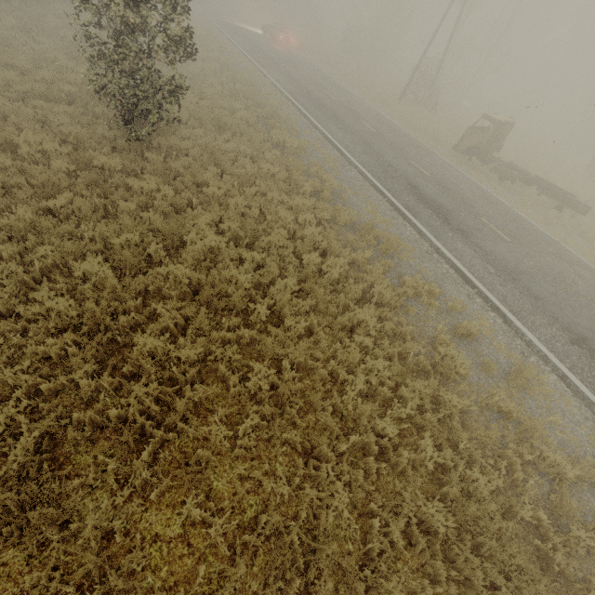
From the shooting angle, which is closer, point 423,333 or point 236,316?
point 236,316

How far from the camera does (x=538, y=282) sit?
9.86 metres

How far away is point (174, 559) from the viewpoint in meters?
3.71

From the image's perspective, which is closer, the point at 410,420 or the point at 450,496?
the point at 450,496

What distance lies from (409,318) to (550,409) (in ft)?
11.6

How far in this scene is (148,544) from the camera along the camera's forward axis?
3744mm

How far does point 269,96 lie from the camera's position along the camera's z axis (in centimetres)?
1742

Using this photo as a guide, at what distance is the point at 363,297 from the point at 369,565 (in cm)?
529

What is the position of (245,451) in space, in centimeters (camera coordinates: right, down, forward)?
(-82, 244, 473)

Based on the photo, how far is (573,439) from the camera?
243 inches

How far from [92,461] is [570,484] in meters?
8.12

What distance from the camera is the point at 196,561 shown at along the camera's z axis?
3.74m

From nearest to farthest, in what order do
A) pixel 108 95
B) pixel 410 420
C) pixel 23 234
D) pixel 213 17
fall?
pixel 410 420 < pixel 23 234 < pixel 108 95 < pixel 213 17

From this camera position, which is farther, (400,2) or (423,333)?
(400,2)

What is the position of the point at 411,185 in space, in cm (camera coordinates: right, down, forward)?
(496, -488, 1295)

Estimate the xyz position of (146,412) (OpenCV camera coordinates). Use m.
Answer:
(-2.38, 1.81, 4.70)

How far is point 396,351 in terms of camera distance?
21.4ft

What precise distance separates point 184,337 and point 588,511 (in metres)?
7.93

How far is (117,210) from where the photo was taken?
7.82m

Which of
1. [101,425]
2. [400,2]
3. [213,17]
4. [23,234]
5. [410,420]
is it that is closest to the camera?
[101,425]

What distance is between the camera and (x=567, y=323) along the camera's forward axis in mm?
8641

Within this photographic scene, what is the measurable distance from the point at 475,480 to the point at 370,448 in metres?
1.83

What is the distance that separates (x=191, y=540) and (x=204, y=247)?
5441mm
